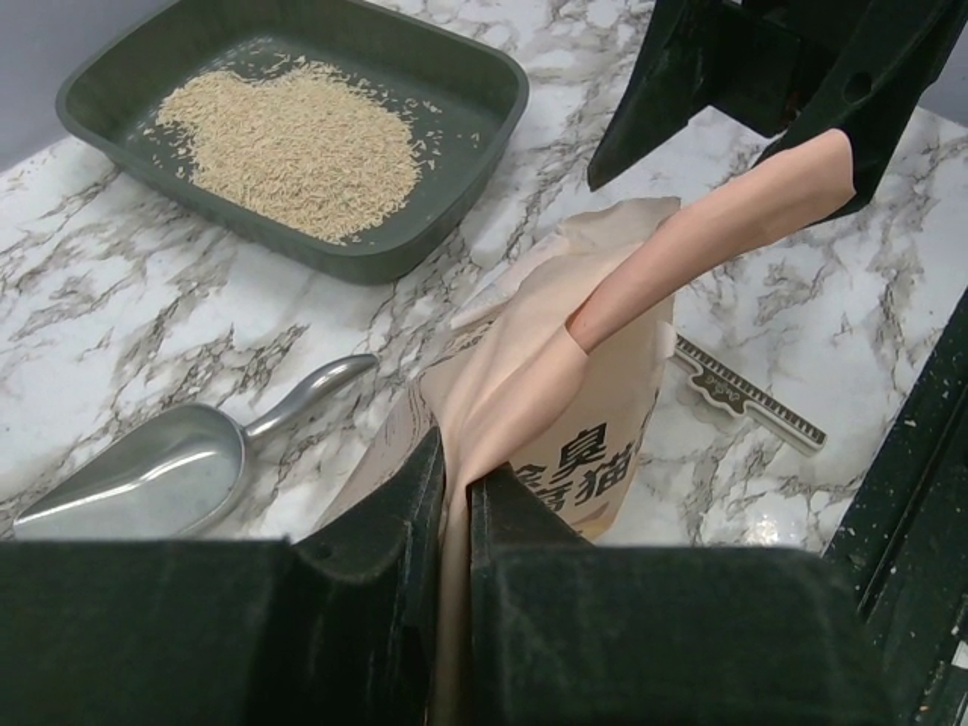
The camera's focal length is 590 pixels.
To be in line with the silver metal scoop, the fingertips should slide 20.2 centimeters to the left.
Along the tool axis, the silver metal scoop sits beyond the tool tip by 11.2 centimeters.
